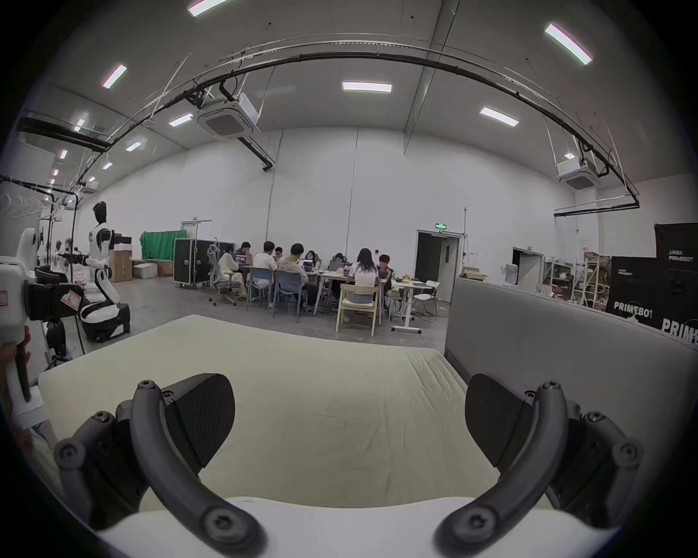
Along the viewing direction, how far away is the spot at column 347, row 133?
Approximately 224.2 inches.
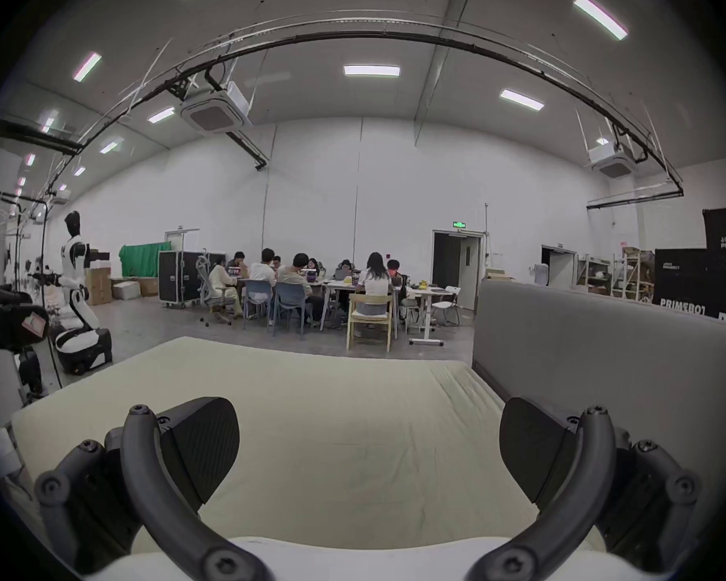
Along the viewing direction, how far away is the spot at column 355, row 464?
Approximately 21.2 inches.
